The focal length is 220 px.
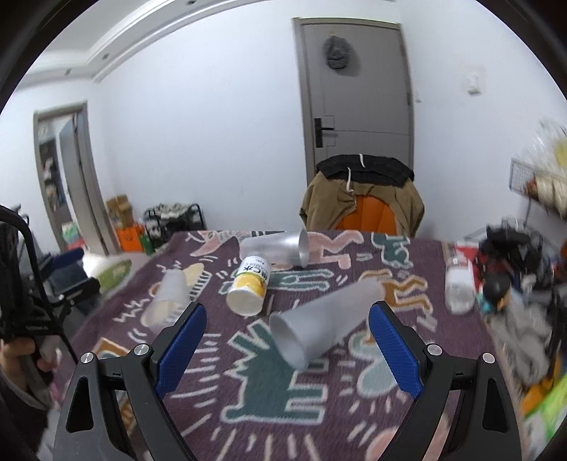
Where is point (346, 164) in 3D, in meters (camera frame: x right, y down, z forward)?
(0.297, -0.397, 1.017)

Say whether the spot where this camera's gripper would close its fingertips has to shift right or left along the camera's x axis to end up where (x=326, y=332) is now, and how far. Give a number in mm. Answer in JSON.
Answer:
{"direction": "right", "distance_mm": 49}

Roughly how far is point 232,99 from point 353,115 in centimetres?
96.6

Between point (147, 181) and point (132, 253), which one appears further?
point (132, 253)

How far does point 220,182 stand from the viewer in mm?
1832

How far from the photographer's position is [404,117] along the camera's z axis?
1324 mm

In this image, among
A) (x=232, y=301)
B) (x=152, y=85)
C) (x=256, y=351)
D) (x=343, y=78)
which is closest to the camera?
(x=256, y=351)

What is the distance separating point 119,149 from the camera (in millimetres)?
1752

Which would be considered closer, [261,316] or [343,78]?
[261,316]

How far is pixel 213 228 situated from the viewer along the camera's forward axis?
207.9cm

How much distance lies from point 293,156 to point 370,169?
32.59 inches

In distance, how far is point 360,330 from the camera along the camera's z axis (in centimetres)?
31.8

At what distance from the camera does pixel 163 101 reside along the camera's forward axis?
1.484 metres

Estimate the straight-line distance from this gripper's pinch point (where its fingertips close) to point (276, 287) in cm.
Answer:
31.0

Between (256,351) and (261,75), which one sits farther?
(261,75)

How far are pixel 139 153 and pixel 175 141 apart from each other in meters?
0.525

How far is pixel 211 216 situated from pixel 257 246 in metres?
1.676

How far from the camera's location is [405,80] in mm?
1156

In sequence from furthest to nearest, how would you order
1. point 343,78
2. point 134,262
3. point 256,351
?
point 134,262, point 343,78, point 256,351

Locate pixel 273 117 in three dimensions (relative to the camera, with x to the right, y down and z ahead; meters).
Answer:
(-0.103, -0.991, 1.504)

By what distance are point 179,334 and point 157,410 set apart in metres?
0.043

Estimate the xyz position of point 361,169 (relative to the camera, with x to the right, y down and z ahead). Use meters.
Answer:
(0.368, -0.370, 0.996)

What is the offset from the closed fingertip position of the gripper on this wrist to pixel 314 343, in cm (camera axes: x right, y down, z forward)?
(3.1, 8.2, 11.1)

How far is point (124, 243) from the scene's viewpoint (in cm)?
223.7

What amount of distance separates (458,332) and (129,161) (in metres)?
2.769

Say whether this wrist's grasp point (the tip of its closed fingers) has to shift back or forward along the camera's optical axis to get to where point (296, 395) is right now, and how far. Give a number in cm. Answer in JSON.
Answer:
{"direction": "forward", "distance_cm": 10.4}

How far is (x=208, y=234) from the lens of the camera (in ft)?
1.978
